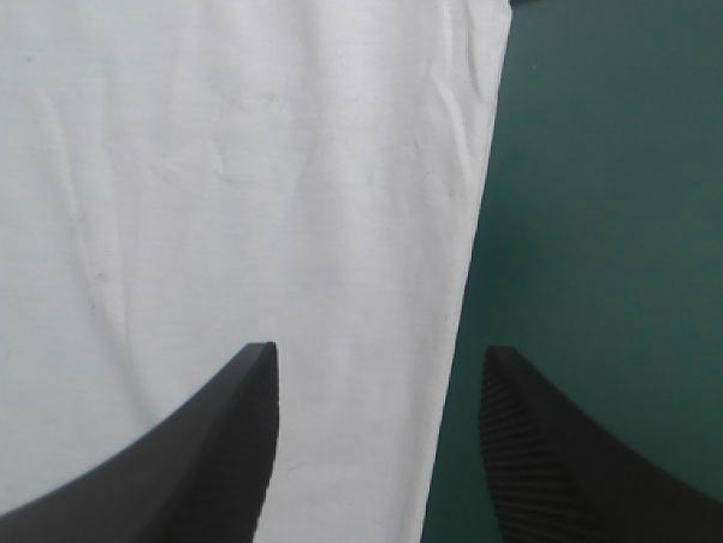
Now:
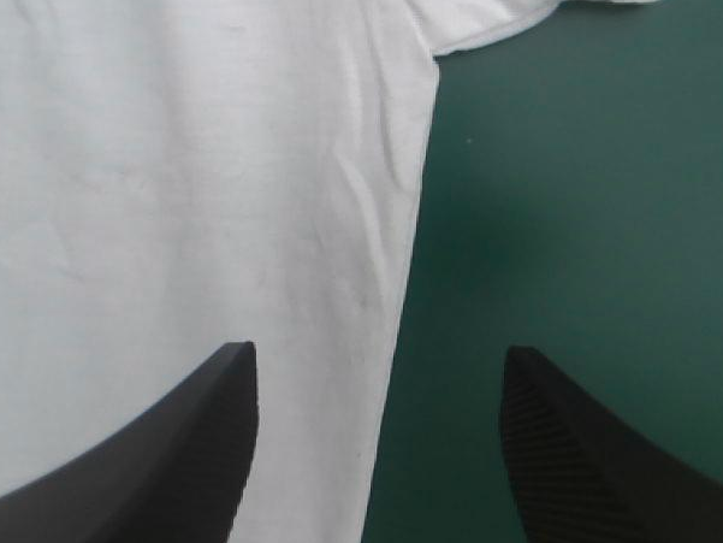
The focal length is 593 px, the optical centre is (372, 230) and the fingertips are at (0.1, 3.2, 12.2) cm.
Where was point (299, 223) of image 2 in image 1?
[401, 132]
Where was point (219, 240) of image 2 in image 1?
[340, 147]
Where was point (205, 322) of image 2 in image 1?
[325, 212]
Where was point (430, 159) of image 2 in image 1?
[504, 79]
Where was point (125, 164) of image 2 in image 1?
[271, 92]
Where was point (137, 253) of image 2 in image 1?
[275, 160]
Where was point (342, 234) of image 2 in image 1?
[435, 138]
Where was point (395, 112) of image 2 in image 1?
[478, 40]
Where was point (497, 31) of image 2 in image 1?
out of view
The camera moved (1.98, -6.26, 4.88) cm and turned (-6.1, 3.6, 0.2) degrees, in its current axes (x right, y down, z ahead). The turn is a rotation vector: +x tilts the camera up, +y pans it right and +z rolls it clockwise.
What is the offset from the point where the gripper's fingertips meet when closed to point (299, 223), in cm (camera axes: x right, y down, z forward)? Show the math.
In image 1: (401, 132)
Lens distortion: small
Corrected for the turn = (401, 132) rotated by (6.1, -3.6, -0.2) degrees = (363, 66)
Disparity in y = 66 - 223 = -157 px
Pixels from centre = 66 - 230 = -164 px
Depth = (focal length * move down - pixels from centre * move ahead) / disparity = (593 * (-6.26) - (-164) * 4.88) / (-157) = (-3712.18 - (-800.32)) / (-157) = -2911.86 / (-157) = 18.5 cm
Right of the camera = (x - centre x) * depth / focal length = (299 - 372) * 18.5 / 593 = -2.3 cm
Down from the camera = (y - centre y) * depth / focal length = (223 - 230) * 18.5 / 593 = -0.2 cm
Offset = (right, down, depth) - fingertips = (-2.3, -0.2, 18.5) - (0.1, 3.2, 12.2) = (-2.4, -3.4, 6.3) cm
Between the fingers? no
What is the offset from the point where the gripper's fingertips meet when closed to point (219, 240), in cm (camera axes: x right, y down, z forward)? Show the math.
In image 1: (340, 147)
Lens distortion: small
Corrected for the turn = (340, 147) rotated by (6.1, -3.6, -0.2) degrees = (301, 81)
Disparity in y = 81 - 240 = -159 px
Pixels from centre = 81 - 230 = -149 px
Depth = (focal length * move down - pixels from centre * move ahead) / disparity = (593 * (-6.26) - (-149) * 4.88) / (-159) = (-3712.18 - (-727.12)) / (-159) = -2985.06 / (-159) = 18.8 cm
Right of the camera = (x - centre x) * depth / focal length = (219 - 372) * 18.8 / 593 = -4.9 cm
Down from the camera = (y - centre y) * depth / focal length = (240 - 230) * 18.8 / 593 = 0.3 cm
Offset = (right, down, depth) - fingertips = (-4.9, 0.3, 18.8) - (0.1, 3.2, 12.2) = (-5.0, -2.9, 6.6) cm
Between the fingers? no
